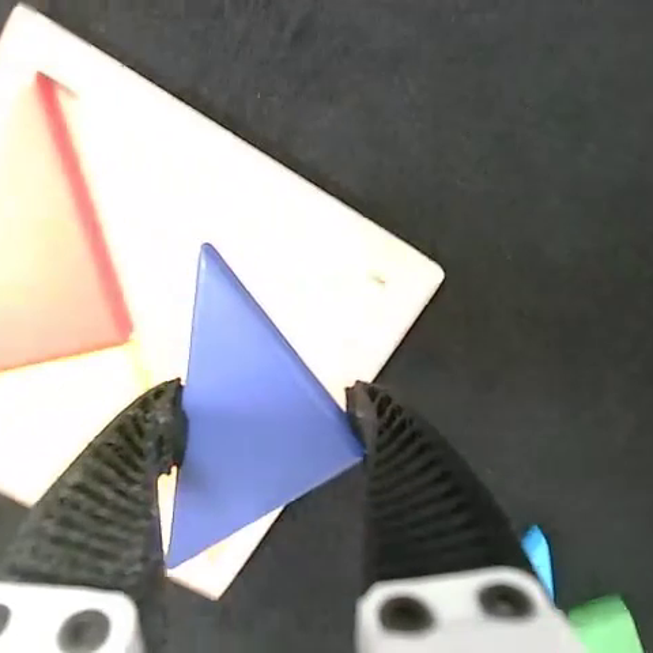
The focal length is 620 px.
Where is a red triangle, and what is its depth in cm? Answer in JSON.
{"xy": [30, 293], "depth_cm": 16.6}
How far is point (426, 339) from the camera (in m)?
0.18
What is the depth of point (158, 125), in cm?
15.7
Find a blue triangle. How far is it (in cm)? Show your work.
Pixel: (268, 436)
Endpoints: (183, 405), (345, 420)
Apparent size = √((345 - 183)² + (420 - 405)²) = 163 px
True size ≈ 3.4 cm
Distance = focal length × true size / apparent size = 620 × 3.4 / 163 = 12.9 cm
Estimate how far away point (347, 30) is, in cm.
15.2
